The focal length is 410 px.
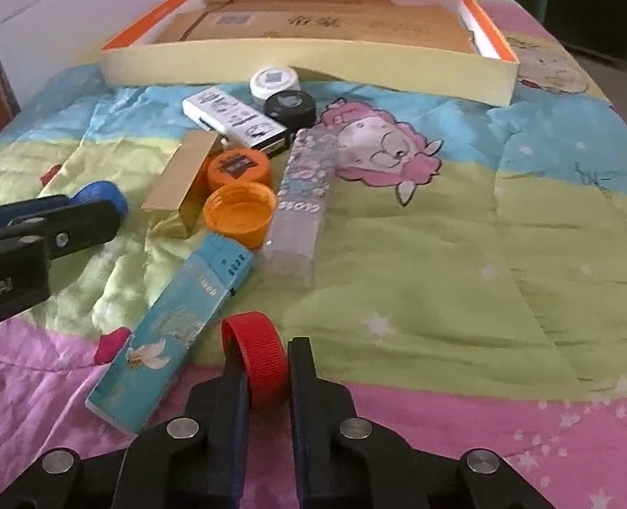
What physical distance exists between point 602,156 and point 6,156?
405mm

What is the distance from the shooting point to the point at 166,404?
4.83 inches

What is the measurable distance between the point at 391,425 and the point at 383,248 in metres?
0.072

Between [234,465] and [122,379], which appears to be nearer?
[234,465]

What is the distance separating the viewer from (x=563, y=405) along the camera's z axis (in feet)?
0.390

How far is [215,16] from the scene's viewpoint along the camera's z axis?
1.116 feet

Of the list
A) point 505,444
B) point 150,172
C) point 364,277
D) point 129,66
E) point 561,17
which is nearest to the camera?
point 505,444

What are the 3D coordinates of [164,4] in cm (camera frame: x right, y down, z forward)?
(-14.1, -24.6, 32.6)

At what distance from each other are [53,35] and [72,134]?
6.89 inches

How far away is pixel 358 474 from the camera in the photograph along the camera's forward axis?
0.224ft

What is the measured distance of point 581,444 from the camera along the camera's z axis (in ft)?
0.356

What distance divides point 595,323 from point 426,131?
0.136 m

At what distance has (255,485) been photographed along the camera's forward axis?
0.351 ft

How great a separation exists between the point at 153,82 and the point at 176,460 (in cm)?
27.4

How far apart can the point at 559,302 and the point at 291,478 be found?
123 mm

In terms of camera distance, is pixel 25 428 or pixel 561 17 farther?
pixel 561 17

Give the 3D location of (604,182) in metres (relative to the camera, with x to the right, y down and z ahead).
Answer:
(0.174, -0.040, 0.194)

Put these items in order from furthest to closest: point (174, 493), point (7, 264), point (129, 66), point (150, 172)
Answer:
point (129, 66) > point (150, 172) > point (7, 264) > point (174, 493)

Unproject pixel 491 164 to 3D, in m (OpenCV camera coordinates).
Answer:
(0.096, -0.047, 0.201)

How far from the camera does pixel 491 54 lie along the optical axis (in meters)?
0.267

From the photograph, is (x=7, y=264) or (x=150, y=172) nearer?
(x=7, y=264)

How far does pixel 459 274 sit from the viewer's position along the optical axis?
6.16 inches

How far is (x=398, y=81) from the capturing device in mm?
242
